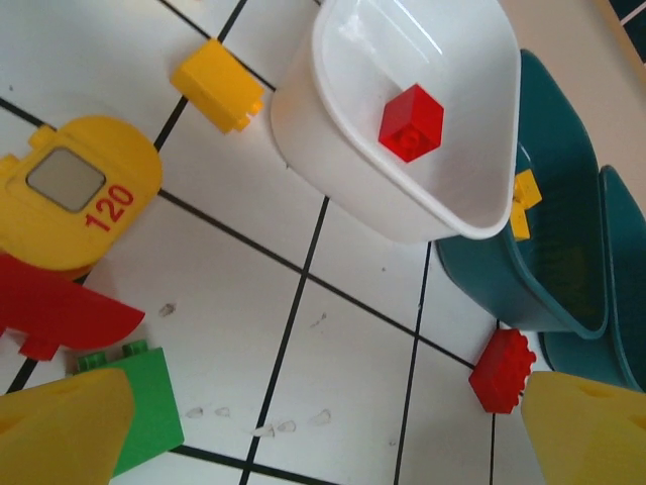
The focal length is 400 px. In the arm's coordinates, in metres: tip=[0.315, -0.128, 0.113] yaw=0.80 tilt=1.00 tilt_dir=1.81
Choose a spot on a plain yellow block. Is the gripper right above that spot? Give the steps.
Plain yellow block: at (214, 81)
Going straight down, the gripper lands at: (171, 386)
Error right in the picture ≈ -0.001 m
Error up in the picture ≈ 0.148 m
Picture right, in the arm's axes = (cos(yaw), sin(yaw)) = (cos(0.80), sin(0.80)) = (0.697, 0.717)
Picture up, in the arm's axes = (-sin(yaw), cos(yaw)) = (-0.717, 0.697)
Move = error right × picture right + error up × picture up = -0.001 × (0.697, 0.717) + 0.148 × (-0.717, 0.697) = (-0.107, 0.102) m
New position = tip + move = (0.315, -0.128) + (-0.107, 0.102) = (0.208, -0.026) m
Length of the move = √((-0.107)² + 0.102²) = 0.148 m
Lined up (within 0.02 m)? 0.148 ≥ 0.02, so no
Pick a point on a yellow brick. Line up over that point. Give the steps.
Yellow brick: at (526, 189)
Going straight down, the gripper lands at: (171, 386)
Error right in the picture ≈ 0.286 m
Error up in the picture ≈ 0.166 m
Picture right, in the arm's axes = (cos(yaw), sin(yaw)) = (cos(0.80), sin(0.80)) = (0.697, 0.717)
Picture up, in the arm's axes = (-sin(yaw), cos(yaw)) = (-0.717, 0.697)
Move = error right × picture right + error up × picture up = 0.286 × (0.697, 0.717) + 0.166 × (-0.717, 0.697) = (0.080, 0.321) m
New position = tip + move = (0.315, -0.128) + (0.080, 0.321) = (0.395, 0.193) m
Length of the move = √(0.080² + 0.321²) = 0.331 m
Lined up already (within 0.02 m)? 0.331 ≥ 0.02, so no
